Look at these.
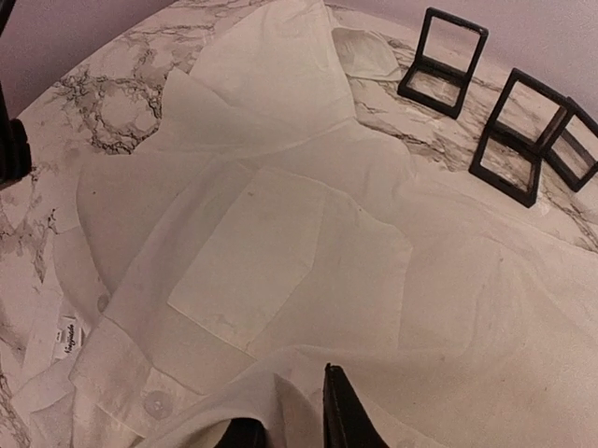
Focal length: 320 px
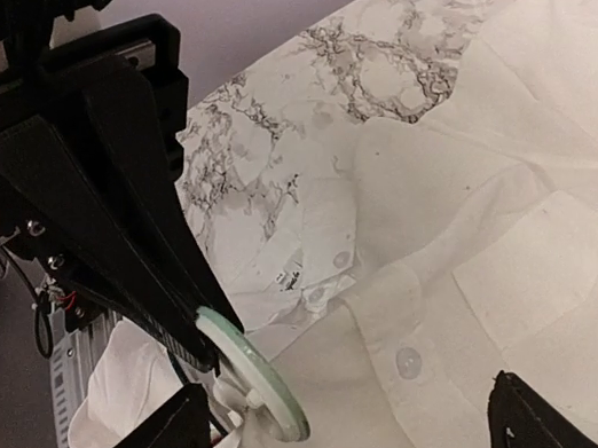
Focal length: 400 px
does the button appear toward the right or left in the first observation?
left
